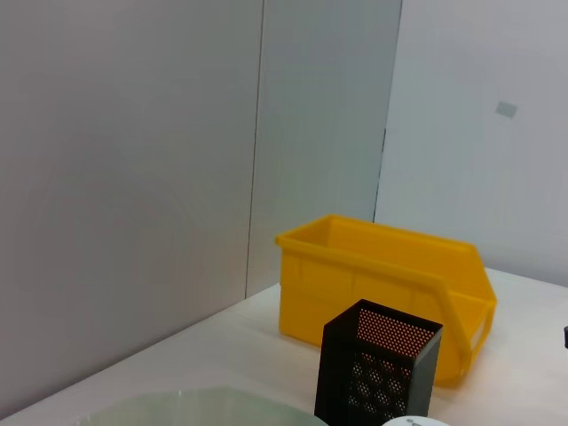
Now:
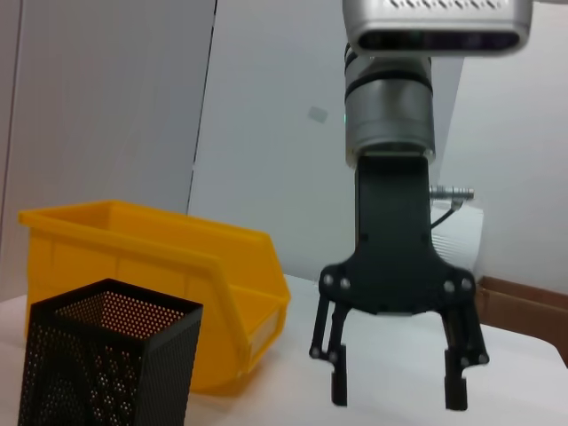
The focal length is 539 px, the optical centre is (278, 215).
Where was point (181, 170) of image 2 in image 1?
[372, 171]
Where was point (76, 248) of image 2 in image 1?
[320, 265]
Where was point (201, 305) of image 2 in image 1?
[442, 325]
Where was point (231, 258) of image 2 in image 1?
[439, 266]
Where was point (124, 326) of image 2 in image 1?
[376, 335]
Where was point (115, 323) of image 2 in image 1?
[369, 333]
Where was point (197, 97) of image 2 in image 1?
[385, 102]
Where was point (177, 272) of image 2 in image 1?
[404, 286]
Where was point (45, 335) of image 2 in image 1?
[335, 348]
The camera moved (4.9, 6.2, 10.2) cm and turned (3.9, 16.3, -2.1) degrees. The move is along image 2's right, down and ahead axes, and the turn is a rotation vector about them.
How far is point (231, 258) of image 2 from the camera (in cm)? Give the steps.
In image 1: (439, 266)
Lens distortion: small
Without the rotation = (439, 266) rotated by (-3.9, -16.3, 2.1) degrees = (279, 304)
Parallax in x = 279 − 231 = 48 px
Pixels from centre = 279 − 278 = 1 px
Depth = (focal length × move right − pixels from centre × move ahead) ÷ parallax = (539 × 4.9 − 1 × 10.2) ÷ 48 = (2641.1 − 10.2) ÷ 48 = 2630.9 ÷ 48 = 54.8 cm
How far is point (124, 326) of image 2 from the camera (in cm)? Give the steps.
In image 1: (376, 335)
Lens distortion: small
Without the rotation = (376, 335) rotated by (-3.9, -16.3, 2.1) degrees = (217, 374)
Parallax in x = 217 − 124 = 93 px
Pixels from centre = 217 − 278 = -61 px
Depth = (focal length × move right − pixels from centre × move ahead) ÷ parallax = (539 × 4.9 − (-61) × 10.2) ÷ 93 = (2641.1 − (-622.2)) ÷ 93 = 3263.3 ÷ 93 = 35.1 cm
